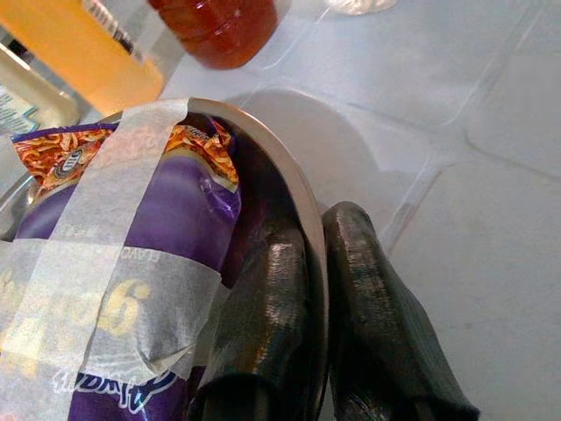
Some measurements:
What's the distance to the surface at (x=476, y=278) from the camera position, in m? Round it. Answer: 0.10 m
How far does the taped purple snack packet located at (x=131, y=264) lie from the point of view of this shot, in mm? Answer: 95 mm
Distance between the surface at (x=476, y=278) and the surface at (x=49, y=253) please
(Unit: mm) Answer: 123 mm
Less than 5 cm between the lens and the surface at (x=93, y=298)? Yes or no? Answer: No
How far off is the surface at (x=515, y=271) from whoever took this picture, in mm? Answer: 93 mm
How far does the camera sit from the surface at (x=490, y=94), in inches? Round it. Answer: 5 in
